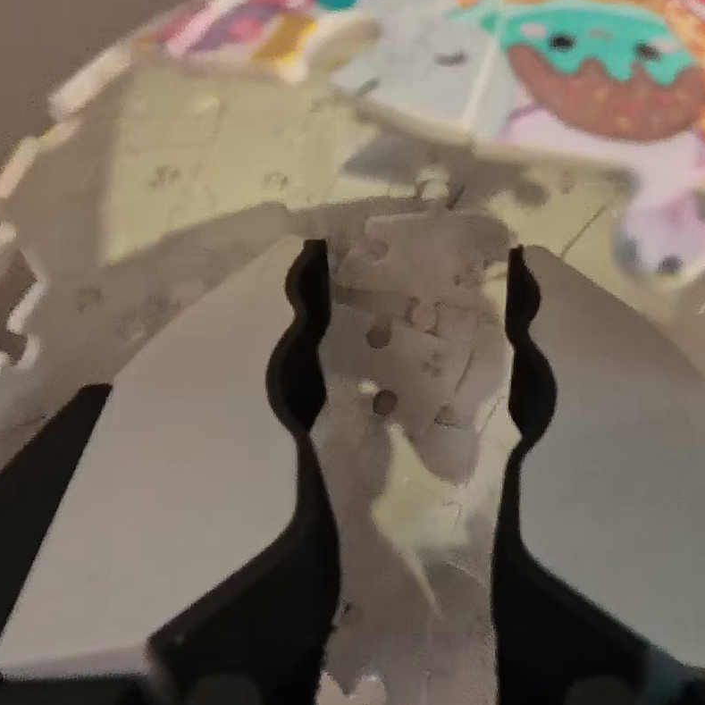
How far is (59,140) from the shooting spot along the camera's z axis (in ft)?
0.25

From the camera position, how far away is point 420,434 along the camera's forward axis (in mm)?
159

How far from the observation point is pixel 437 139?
0.165 feet

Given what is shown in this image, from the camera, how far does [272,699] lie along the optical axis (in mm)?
108

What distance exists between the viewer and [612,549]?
0.232ft

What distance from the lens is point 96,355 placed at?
0.369 feet

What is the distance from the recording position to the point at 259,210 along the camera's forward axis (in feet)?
0.39

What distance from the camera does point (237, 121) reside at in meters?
0.09

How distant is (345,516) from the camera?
0.518 ft
